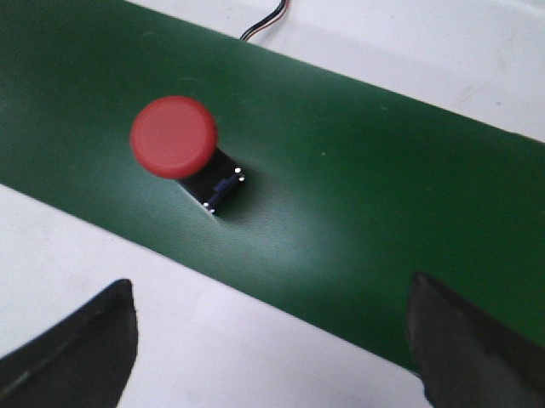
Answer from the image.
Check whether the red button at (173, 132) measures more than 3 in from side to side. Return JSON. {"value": false}
